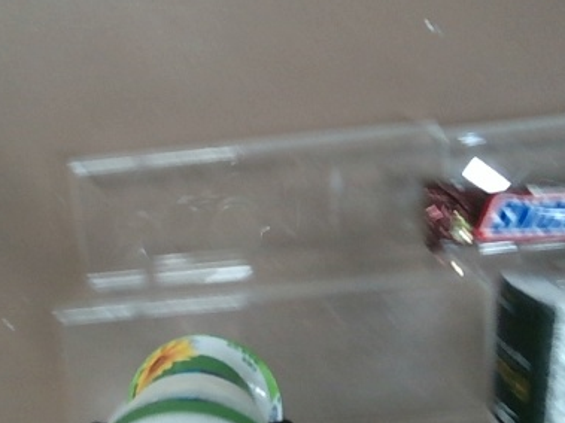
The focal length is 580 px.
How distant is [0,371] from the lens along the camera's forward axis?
384 mm

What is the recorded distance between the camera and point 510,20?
387mm

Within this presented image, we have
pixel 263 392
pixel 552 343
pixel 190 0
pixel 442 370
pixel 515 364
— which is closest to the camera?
pixel 263 392

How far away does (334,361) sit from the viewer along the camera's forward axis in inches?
15.64

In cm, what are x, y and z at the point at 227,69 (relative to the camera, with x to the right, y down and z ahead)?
(-3.7, -9.3, 37.8)

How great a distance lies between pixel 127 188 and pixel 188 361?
234 mm

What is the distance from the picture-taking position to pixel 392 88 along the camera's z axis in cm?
38.5

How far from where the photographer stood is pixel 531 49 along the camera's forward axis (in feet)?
1.276

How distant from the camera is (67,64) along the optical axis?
0.371 meters

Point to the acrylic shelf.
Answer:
[343,252]

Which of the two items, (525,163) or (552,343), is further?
(525,163)

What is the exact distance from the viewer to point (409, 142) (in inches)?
15.31

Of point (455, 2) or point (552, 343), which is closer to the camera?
point (552, 343)

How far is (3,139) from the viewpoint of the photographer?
372mm

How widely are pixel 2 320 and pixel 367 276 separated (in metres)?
0.254

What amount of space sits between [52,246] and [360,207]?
0.210 meters

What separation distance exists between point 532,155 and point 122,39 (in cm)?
28.0

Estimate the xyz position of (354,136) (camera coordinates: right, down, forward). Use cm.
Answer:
(4.6, -4.9, 38.6)
